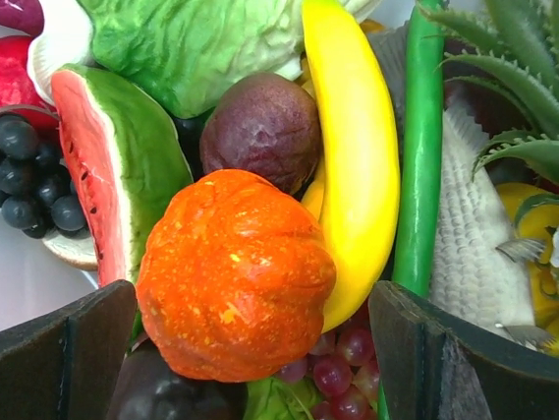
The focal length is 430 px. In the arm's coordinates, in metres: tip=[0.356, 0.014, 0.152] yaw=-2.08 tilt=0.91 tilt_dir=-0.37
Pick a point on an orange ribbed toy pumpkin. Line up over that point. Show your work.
Orange ribbed toy pumpkin: at (235, 284)
Going straight down, the gripper lands at: (251, 289)
Offset right in the picture ≈ -0.002 m
Offset up in the picture ≈ 0.003 m
Picture right, in the arm's axes = (cos(yaw), sin(yaw)) = (cos(-2.08), sin(-2.08)) = (-0.487, -0.873)
Picture up, in the arm's axes = (-sin(yaw), cos(yaw)) = (0.873, -0.487)
Move = offset right × picture right + offset up × picture up = -0.002 × (-0.487, -0.873) + 0.003 × (0.873, -0.487) = (0.004, 0.000) m
New position = tip + move = (0.356, 0.014) + (0.004, 0.000) = (0.360, 0.014) m
Distance to move = √(0.004² + 0.000²) = 0.004 m
Already lined up (within 0.02 m)? 0.004 < 0.02, so yes
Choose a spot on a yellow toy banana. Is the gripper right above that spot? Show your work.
Yellow toy banana: at (359, 209)
Going straight down, the gripper lands at: (251, 289)
Offset right in the picture ≈ 0.038 m
Offset up in the picture ≈ 0.030 m
Picture right, in the arm's axes = (cos(yaw), sin(yaw)) = (cos(-2.08), sin(-2.08)) = (-0.487, -0.873)
Picture up, in the arm's axes = (-sin(yaw), cos(yaw)) = (0.873, -0.487)
Move = offset right × picture right + offset up × picture up = 0.038 × (-0.487, -0.873) + 0.030 × (0.873, -0.487) = (0.008, -0.048) m
New position = tip + move = (0.356, 0.014) + (0.008, -0.048) = (0.364, -0.034) m
Distance to move = √(0.008² + (-0.048)²) = 0.049 m
Lined up (within 0.02 m)? 0.049 ≥ 0.02, so no
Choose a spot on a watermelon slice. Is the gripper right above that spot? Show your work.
Watermelon slice: at (125, 159)
Going straight down, the gripper lands at: (251, 289)
Offset right in the picture ≈ -0.058 m
Offset up in the picture ≈ 0.052 m
Picture right, in the arm's axes = (cos(yaw), sin(yaw)) = (cos(-2.08), sin(-2.08)) = (-0.487, -0.873)
Picture up, in the arm's axes = (-sin(yaw), cos(yaw)) = (0.873, -0.487)
Move = offset right × picture right + offset up × picture up = -0.058 × (-0.487, -0.873) + 0.052 × (0.873, -0.487) = (0.074, 0.025) m
New position = tip + move = (0.356, 0.014) + (0.074, 0.025) = (0.430, 0.039) m
Distance to move = √(0.074² + 0.025²) = 0.078 m
Lined up (within 0.02 m)? 0.078 ≥ 0.02, so no
